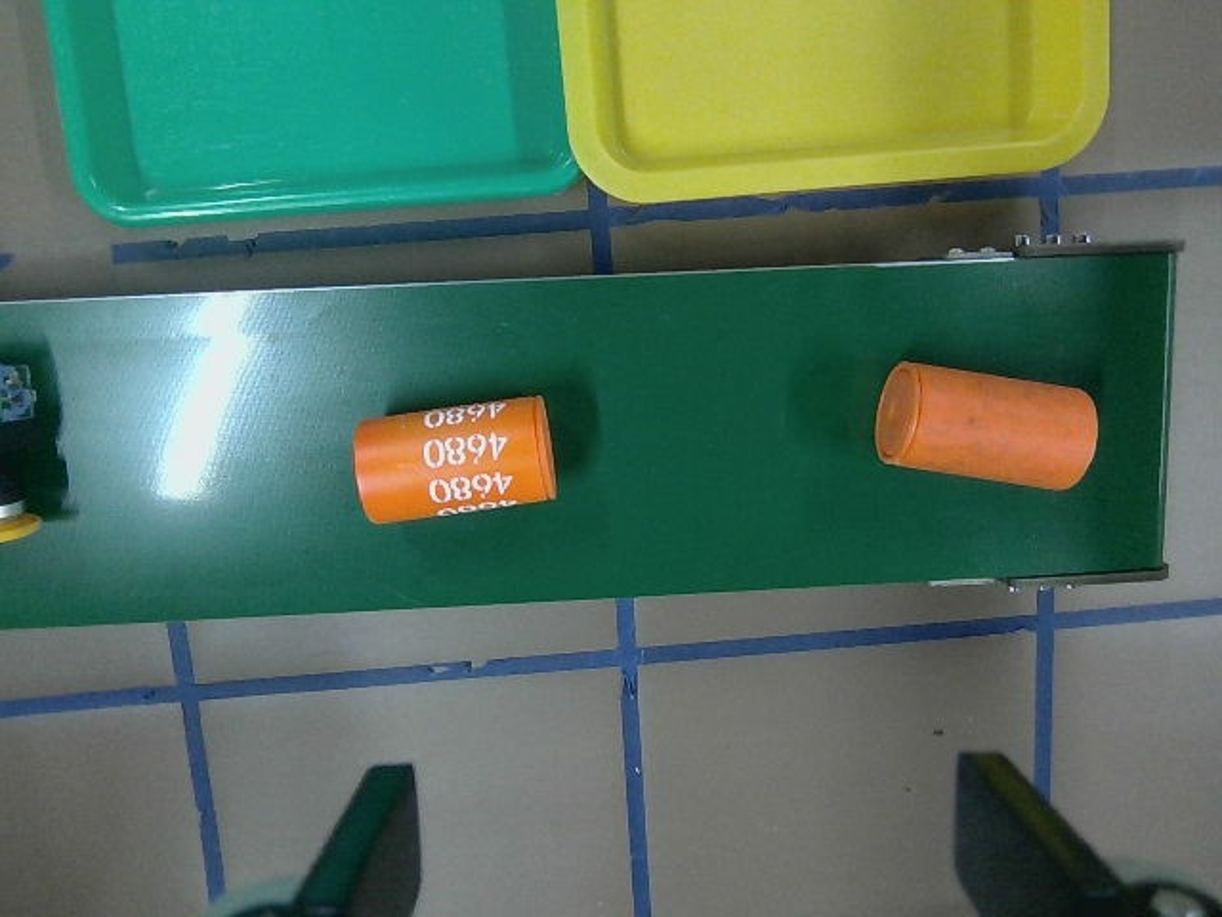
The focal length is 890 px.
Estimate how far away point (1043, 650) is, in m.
0.509
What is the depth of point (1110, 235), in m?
0.470
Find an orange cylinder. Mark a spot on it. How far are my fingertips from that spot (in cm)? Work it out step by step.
Where the fingertips would meet: pixel (680, 778), depth ≈ 16.0 cm
Orange cylinder: pixel (951, 421), depth ≈ 38.2 cm
Ahead = object depth - fingertip depth = 38.2 - 16.0 = 22.2 cm
Right of the fingertips ≈ 13.3 cm
Down from the fingertips ≈ -7.4 cm
Straight-line distance = sqrt(ahead^2 + right^2 + down^2) = sqrt(22.2^2 + 13.3^2 + (-7.4)^2) = 26.9 cm
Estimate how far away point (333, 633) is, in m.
0.491
